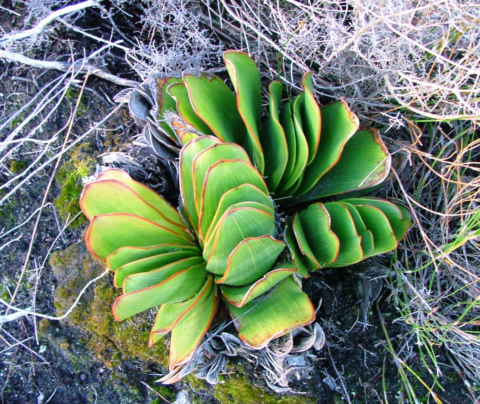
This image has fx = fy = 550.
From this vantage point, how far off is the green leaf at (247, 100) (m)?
0.671 metres.

